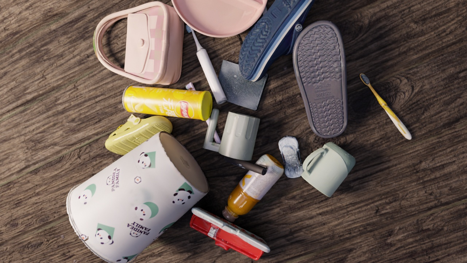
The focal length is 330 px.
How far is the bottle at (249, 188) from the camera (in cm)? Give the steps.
Edge pixels: (277, 160), (225, 219)
Physical size across the view ≈ 19.2 cm
Size in the image = √((277 − 225)² + (219 − 160)²) = 79 px
Depth = focal length × physical size / size in the image = 330 × 19.2 / 79 = 80.2 cm
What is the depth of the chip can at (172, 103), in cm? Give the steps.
Edge pixels: (122, 99), (212, 106)
Physical size across the view ≈ 22.2 cm
Size in the image = √((212 − 122)² + (106 − 99)²) = 90 px
Depth = focal length × physical size / size in the image = 330 × 22.2 / 90 = 81.4 cm
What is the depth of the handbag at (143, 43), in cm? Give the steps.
Edge pixels: (92, 42), (183, 42)
Physical size across the view ≈ 22.5 cm
Size in the image = 183 − 92 = 91 px
Depth = focal length × physical size / size in the image = 330 × 22.5 / 91 = 81.6 cm
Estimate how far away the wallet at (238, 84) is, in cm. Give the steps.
Edge pixels: (218, 76), (262, 92)
Physical size across the view ≈ 11.6 cm
Size in the image = √((262 − 218)² + (92 − 76)²) = 47 px
Depth = focal length × physical size / size in the image = 330 × 11.6 / 47 = 81.4 cm
